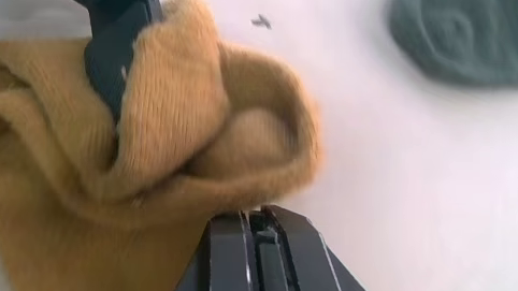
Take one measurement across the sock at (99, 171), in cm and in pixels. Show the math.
Physical size ≈ 8.0 cm
Endpoints: (9, 283), (217, 28)
Apparent size = √((217 − 9)² + (283 − 28)²) = 329 px
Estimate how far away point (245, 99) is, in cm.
10.7
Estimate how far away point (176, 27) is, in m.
0.10
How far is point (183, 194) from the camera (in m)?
0.09
